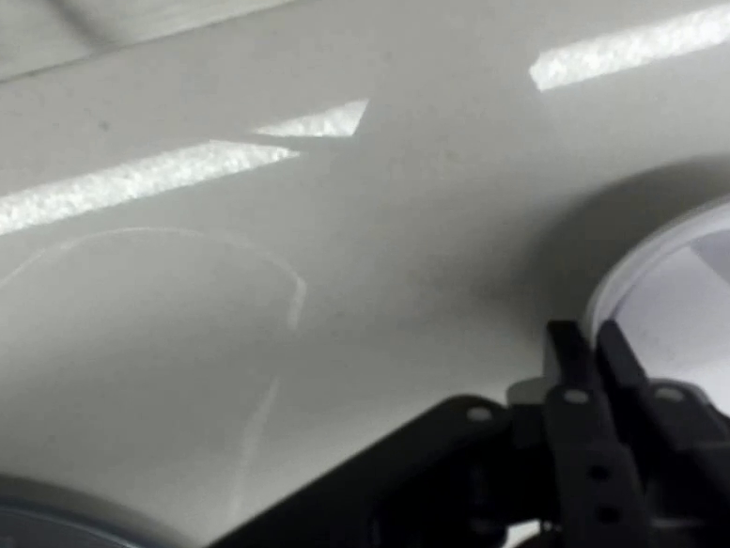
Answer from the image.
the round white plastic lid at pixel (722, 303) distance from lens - 16.8 centimeters
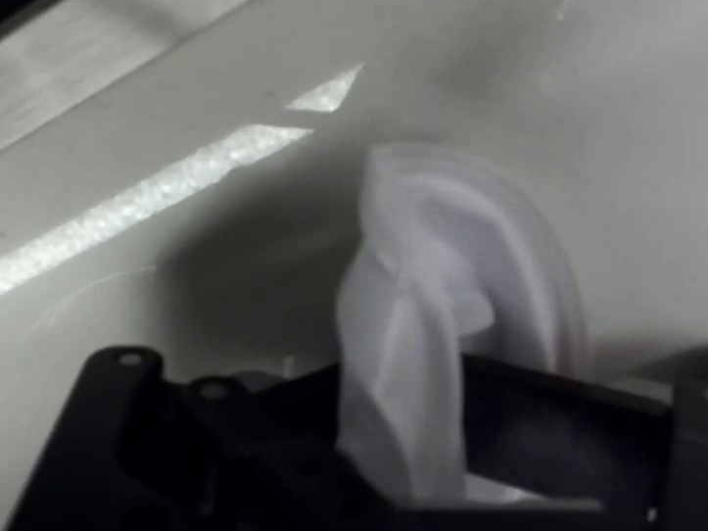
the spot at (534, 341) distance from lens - 14.6 centimeters
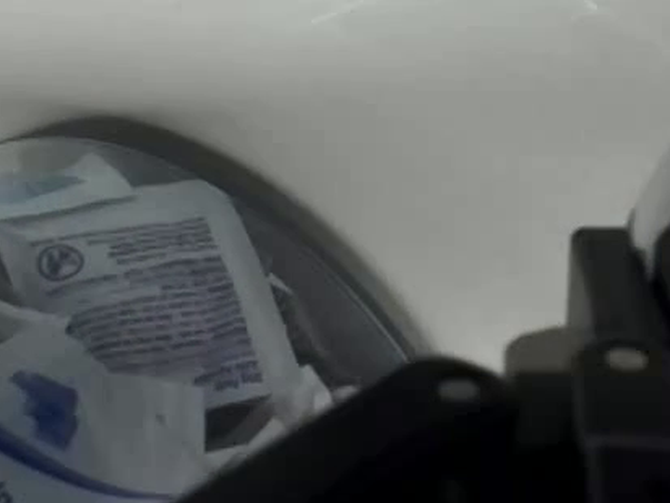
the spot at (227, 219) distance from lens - 26.7 centimeters
